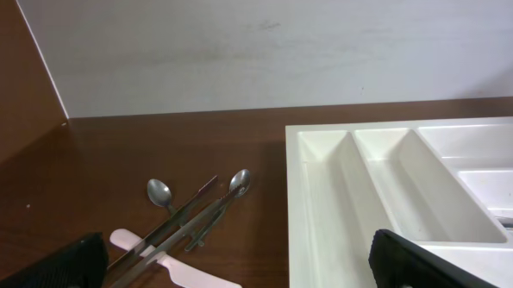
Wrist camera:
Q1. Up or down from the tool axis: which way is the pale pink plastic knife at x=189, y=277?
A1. down

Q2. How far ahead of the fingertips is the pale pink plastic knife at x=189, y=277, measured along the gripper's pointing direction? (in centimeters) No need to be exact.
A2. 12 centimeters

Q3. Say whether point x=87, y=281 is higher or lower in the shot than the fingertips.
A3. lower

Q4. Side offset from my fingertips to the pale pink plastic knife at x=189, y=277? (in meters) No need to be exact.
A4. 0.05 meters to the left

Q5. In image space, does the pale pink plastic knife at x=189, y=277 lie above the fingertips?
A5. no

